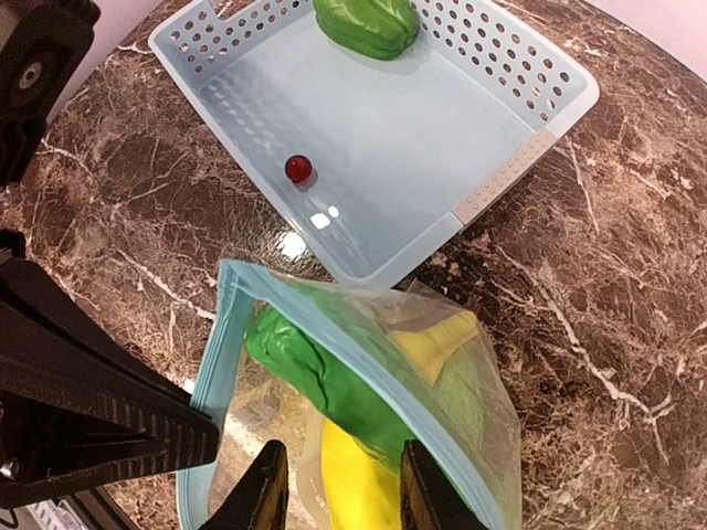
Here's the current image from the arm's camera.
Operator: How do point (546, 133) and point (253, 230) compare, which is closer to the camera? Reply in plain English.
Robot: Going with point (546, 133).
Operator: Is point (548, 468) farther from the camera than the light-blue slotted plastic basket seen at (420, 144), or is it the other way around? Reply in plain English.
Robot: The light-blue slotted plastic basket seen at (420, 144), by depth.
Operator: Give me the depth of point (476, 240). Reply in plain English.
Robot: That's 26 centimetres.
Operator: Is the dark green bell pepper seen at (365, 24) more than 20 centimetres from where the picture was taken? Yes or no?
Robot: yes
